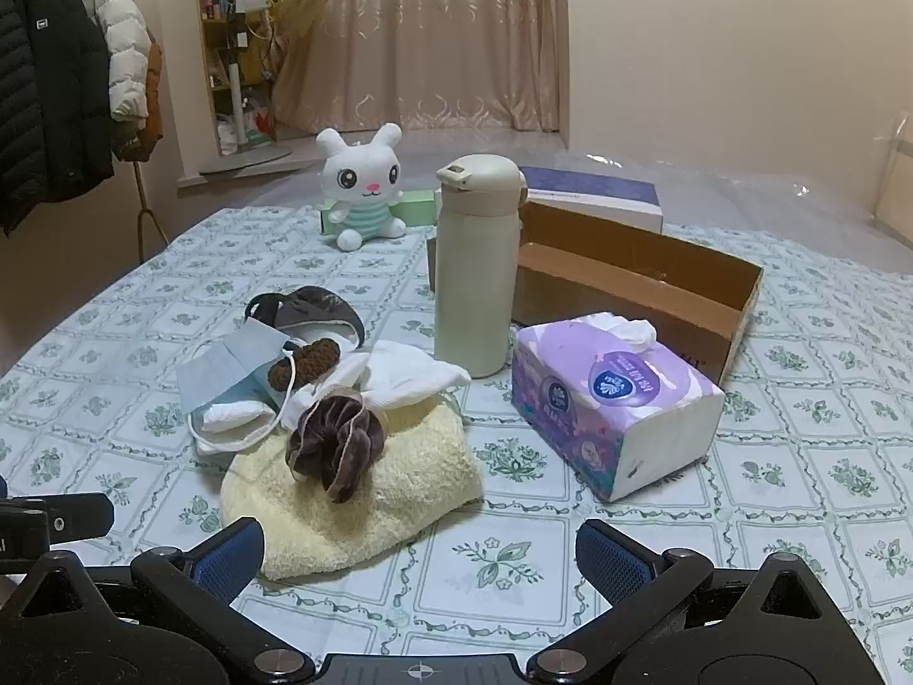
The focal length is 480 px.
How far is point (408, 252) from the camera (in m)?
0.658
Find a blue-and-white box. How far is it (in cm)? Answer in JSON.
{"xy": [615, 198], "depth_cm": 65.5}
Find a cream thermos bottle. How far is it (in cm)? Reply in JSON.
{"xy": [483, 187], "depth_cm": 31.9}
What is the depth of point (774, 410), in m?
0.344
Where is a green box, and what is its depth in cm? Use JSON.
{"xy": [415, 207], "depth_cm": 73.1}
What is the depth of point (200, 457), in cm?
35.2
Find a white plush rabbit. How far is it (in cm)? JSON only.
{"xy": [361, 175], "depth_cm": 61.8}
